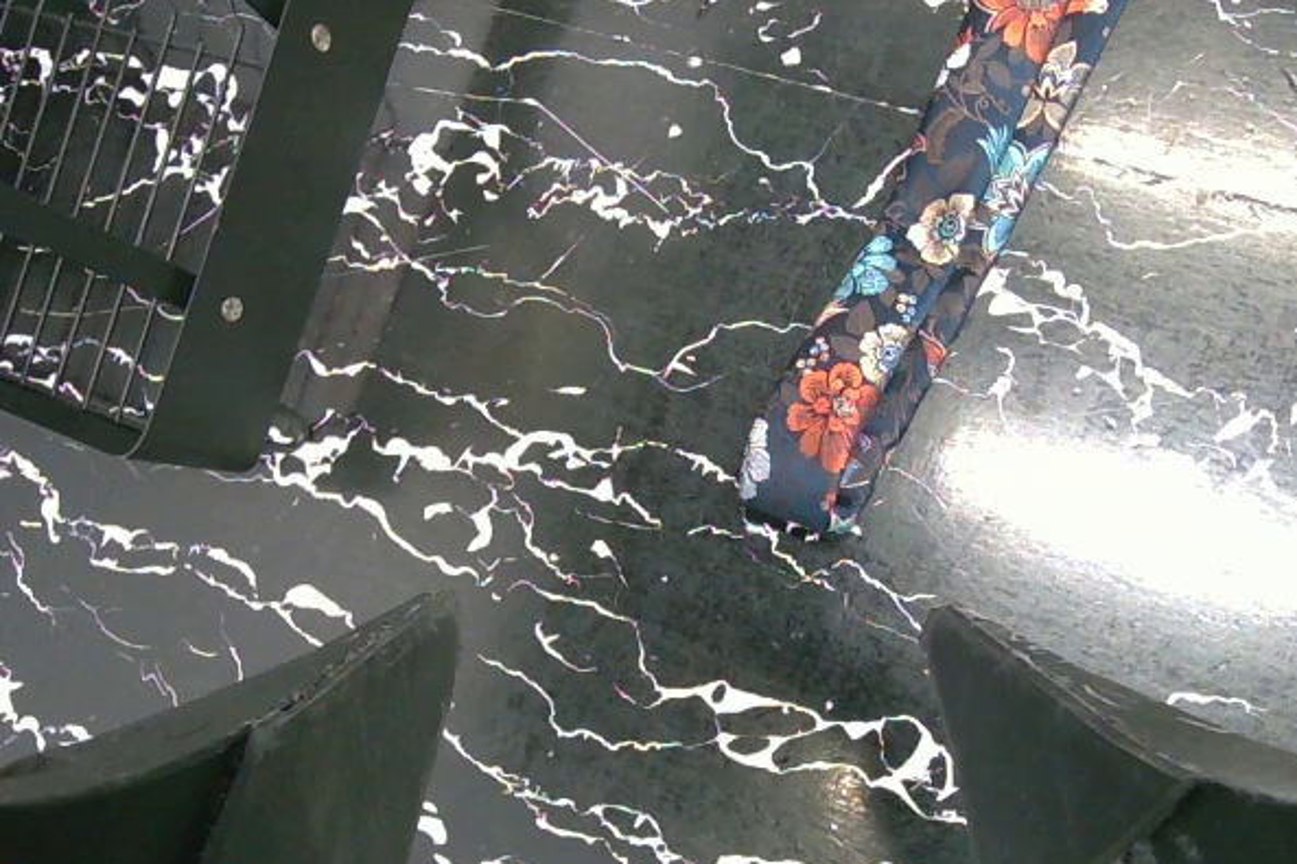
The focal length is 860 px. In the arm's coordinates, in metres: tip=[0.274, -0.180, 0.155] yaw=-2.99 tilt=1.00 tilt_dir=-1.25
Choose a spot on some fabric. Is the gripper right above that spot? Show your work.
Fabric: at (1033, 36)
Where the gripper would land: (800, 618)
Error right in the image ≈ 0.078 m
Error up in the image ≈ 0.186 m
Image right, in the arm's axes = (cos(yaw), sin(yaw)) = (cos(-2.99), sin(-2.99)) = (-0.989, -0.151)
Image up, in the arm's axes = (-sin(yaw), cos(yaw)) = (0.151, -0.989)
Move = error right × image right + error up × image up = 0.078 × (-0.989, -0.151) + 0.186 × (0.151, -0.989) = (-0.049, -0.196) m
New position = tip + move = (0.274, -0.180) + (-0.049, -0.196) = (0.225, -0.376) m
Length of the move = √((-0.049)² + (-0.196)²) = 0.202 m
Lined up (within 0.02 m)? 0.202 ≥ 0.02, so no
